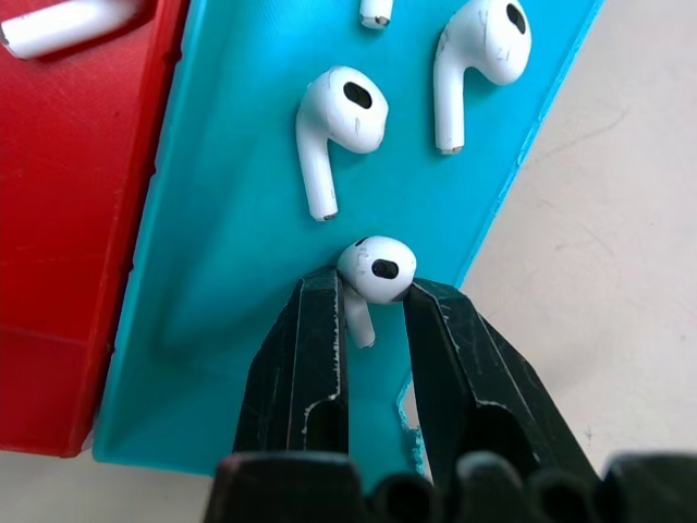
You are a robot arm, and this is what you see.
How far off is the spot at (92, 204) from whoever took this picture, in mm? Looks like 93mm.
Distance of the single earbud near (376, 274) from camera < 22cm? yes
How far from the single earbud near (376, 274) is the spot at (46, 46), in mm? They're about 75mm apart.
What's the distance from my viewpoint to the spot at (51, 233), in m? Around 0.094m.
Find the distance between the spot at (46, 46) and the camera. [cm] Roughly 7.8cm from the viewpoint.
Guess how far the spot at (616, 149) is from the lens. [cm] Maybe 11.7cm.
